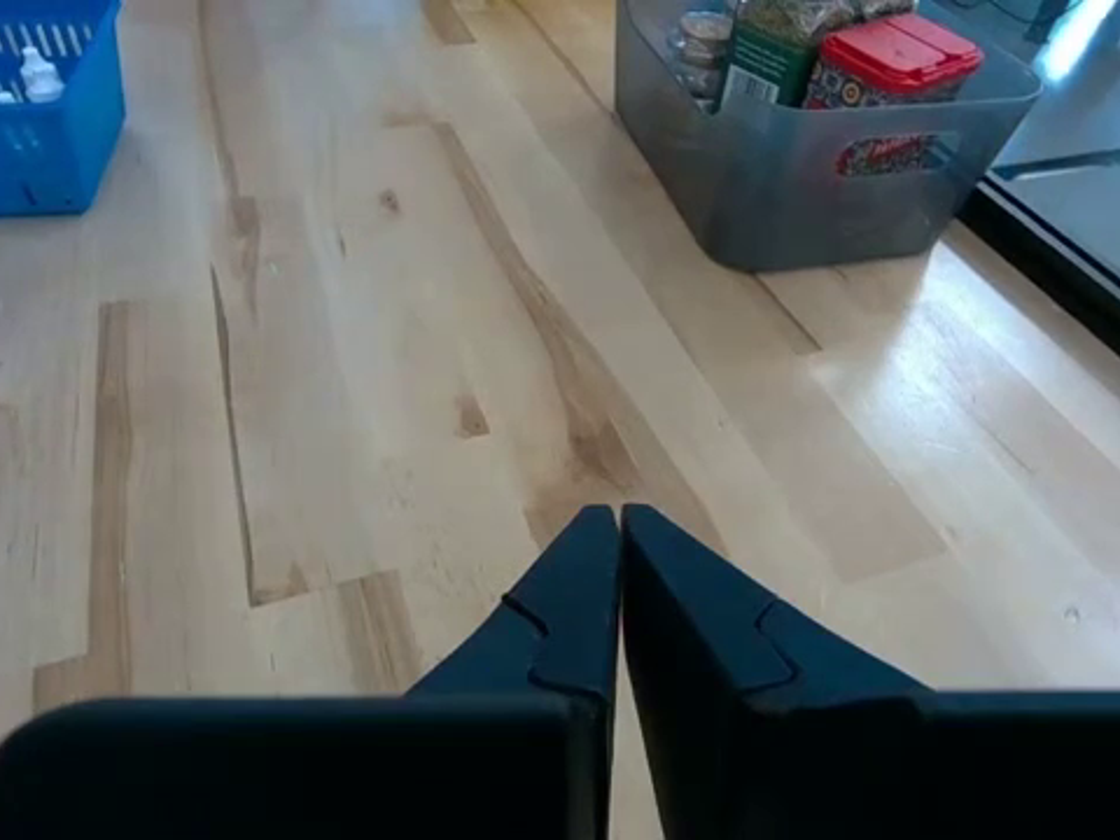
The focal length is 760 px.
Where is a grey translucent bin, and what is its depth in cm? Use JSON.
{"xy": [780, 213], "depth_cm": 32.3}
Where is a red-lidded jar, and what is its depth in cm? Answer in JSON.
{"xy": [894, 61], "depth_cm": 31.2}
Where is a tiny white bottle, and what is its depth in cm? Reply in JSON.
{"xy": [38, 71], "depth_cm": 34.0}
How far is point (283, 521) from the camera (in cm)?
24.5
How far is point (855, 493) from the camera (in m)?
0.268
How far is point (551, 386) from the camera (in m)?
0.293
